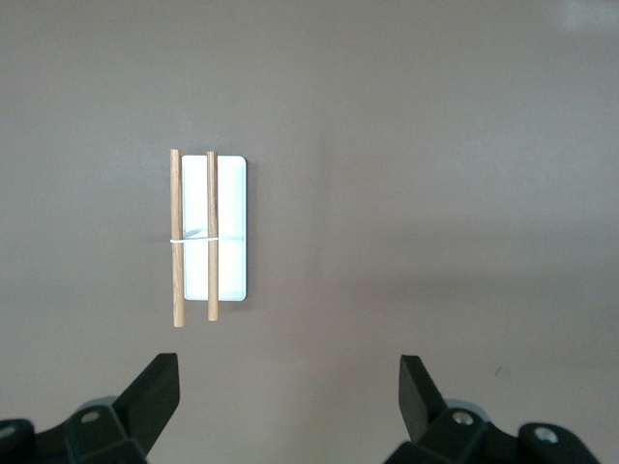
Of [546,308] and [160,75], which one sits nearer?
[160,75]

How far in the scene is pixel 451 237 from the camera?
0.632m

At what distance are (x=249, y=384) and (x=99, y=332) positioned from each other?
27.4cm

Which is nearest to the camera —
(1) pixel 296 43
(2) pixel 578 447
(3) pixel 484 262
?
(2) pixel 578 447

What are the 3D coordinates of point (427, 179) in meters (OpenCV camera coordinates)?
(0.191, -0.094, 0.621)

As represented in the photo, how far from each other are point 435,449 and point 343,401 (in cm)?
61.3

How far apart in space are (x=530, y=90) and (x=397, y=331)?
456 millimetres

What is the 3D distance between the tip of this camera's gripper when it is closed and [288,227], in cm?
46.9

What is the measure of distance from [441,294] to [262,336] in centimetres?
31.6

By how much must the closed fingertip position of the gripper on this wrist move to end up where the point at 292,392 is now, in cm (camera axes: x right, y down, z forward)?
(-2.5, 21.4, 49.4)

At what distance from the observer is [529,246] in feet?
2.083

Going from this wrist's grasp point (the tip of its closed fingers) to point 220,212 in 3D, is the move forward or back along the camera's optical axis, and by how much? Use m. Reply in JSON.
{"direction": "forward", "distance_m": 0.445}

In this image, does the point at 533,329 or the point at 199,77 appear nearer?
the point at 199,77

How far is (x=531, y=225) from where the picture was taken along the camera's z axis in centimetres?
63.1

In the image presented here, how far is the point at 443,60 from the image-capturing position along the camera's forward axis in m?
0.600

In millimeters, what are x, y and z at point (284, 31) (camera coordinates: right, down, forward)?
(-44, -326, 592)

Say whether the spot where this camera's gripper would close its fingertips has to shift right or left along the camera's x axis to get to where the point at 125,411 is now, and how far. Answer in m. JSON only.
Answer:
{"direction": "left", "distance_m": 0.048}

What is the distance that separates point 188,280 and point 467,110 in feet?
1.764

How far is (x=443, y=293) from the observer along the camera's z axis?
25.28 inches

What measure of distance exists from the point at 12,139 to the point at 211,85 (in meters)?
0.338

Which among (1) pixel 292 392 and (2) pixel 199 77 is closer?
(2) pixel 199 77

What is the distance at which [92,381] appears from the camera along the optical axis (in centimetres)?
65.2

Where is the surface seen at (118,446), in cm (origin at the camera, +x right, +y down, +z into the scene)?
(-4.8, 5.2, 9.2)

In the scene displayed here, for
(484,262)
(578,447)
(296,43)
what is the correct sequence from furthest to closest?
1. (484,262)
2. (296,43)
3. (578,447)

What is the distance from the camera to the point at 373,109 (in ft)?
1.993

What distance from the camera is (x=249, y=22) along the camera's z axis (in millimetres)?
590

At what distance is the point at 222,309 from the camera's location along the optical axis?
641 millimetres
